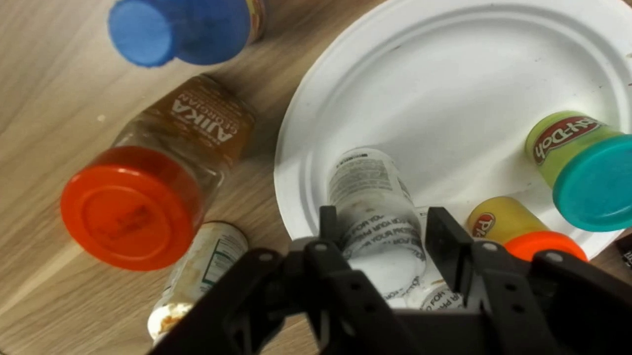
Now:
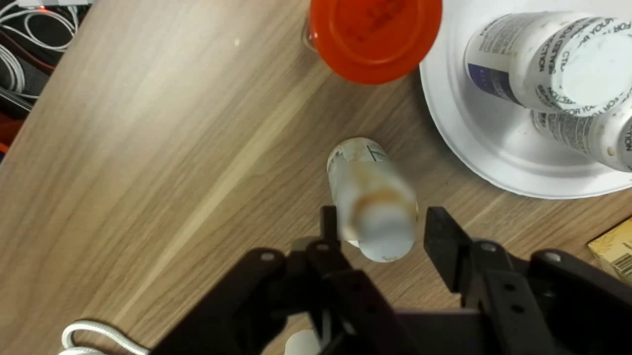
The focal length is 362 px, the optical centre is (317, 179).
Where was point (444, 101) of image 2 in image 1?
[295, 217]
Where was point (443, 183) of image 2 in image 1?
hidden
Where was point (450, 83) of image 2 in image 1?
[302, 203]
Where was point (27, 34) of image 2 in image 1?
out of view
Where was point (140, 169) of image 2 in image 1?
[1, 209]
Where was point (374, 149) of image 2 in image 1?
[221, 247]
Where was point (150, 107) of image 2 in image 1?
[11, 157]
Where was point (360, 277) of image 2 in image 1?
on the gripper
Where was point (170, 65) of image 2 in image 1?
[32, 125]
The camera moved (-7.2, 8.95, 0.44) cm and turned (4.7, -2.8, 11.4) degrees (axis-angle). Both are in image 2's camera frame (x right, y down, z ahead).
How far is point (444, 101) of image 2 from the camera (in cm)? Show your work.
In image 1: (295, 217)
Lens distortion: small
With the camera's turn undone = (295, 217) rotated by (-4.7, 2.8, -11.4) degrees = (323, 249)
Disparity in y = 249 - 101 = 148 px
Pixels from centre = 249 - 179 = 70 px
Depth = (focal length · move down - pixels from centre · move ahead) / disparity = (362 · 8.95 - 70 · 0.44) / 148 = (3239.9 - 30.8) / 148 = 3209.1 / 148 = 21.7 cm
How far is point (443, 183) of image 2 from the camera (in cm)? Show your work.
In image 1: hidden, so can't triangulate
Depth ≈ 26.1 cm
